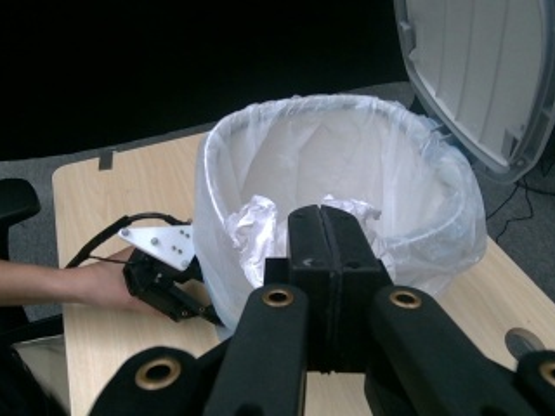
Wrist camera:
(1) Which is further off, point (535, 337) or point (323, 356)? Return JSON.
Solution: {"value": "point (535, 337)"}
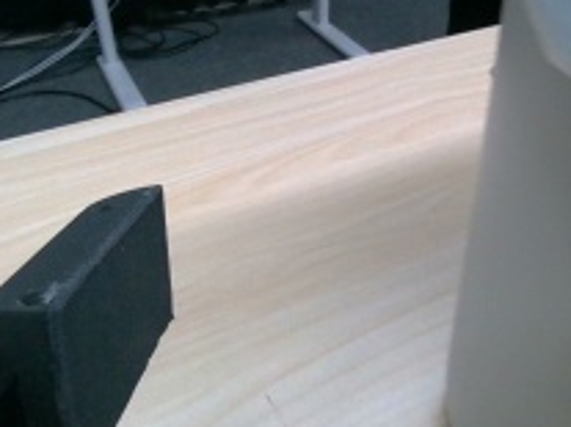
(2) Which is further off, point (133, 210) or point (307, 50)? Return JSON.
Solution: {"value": "point (307, 50)"}
